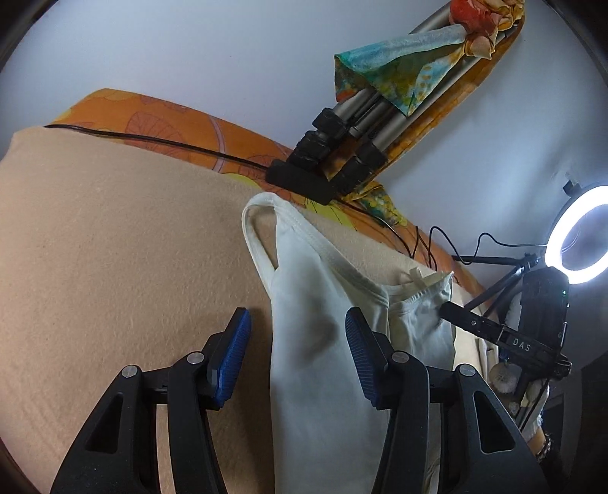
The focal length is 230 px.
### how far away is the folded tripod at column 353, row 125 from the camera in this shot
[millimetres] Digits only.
195

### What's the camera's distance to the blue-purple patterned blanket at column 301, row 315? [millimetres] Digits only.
No blue-purple patterned blanket in view.

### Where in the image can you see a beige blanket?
column 114, row 266

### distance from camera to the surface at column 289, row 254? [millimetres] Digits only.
149

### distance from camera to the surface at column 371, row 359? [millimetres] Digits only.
78

